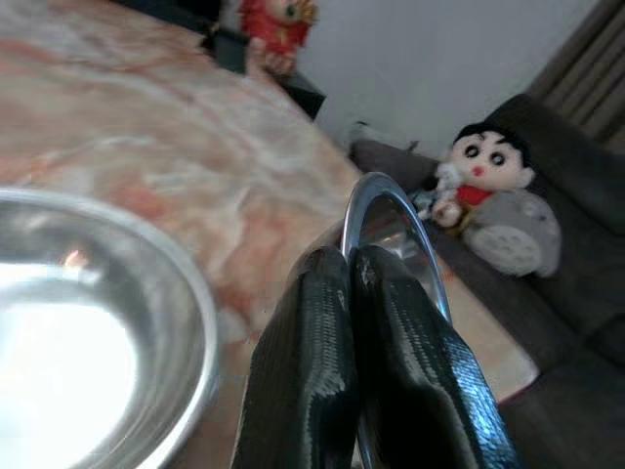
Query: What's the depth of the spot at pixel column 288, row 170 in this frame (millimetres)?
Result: 510mm
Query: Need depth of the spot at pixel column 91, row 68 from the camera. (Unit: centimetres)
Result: 47.6cm
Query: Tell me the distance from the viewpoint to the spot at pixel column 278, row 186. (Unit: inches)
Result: 18.3in
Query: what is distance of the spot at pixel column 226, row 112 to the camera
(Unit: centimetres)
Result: 56.4cm
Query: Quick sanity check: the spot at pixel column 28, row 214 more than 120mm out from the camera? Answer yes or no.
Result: yes
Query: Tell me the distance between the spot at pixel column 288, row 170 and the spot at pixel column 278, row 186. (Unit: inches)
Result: 2.1in
